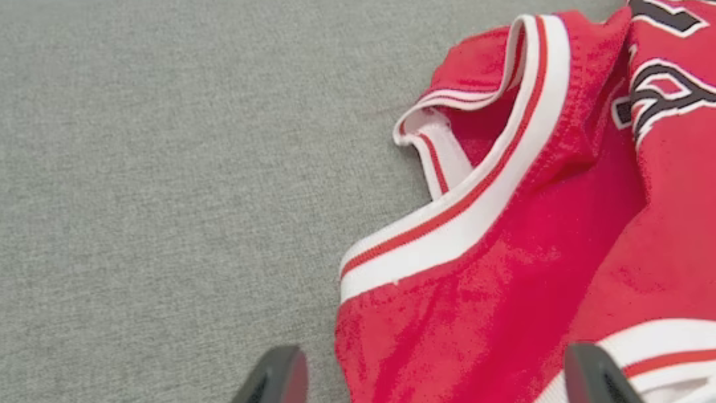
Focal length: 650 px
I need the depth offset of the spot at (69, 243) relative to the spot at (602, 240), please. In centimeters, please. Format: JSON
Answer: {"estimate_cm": 4.0}
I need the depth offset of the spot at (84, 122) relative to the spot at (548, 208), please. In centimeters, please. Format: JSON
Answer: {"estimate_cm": 8.2}
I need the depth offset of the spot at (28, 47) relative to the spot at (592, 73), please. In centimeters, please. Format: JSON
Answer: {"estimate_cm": 13.0}
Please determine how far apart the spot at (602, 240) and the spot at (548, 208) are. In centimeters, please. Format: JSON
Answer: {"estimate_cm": 2.2}
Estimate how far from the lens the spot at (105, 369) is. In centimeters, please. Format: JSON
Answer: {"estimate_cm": 21.2}
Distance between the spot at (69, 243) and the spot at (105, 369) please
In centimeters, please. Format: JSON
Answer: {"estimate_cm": 5.9}
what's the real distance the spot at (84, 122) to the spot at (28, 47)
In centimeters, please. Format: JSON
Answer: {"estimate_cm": 7.9}
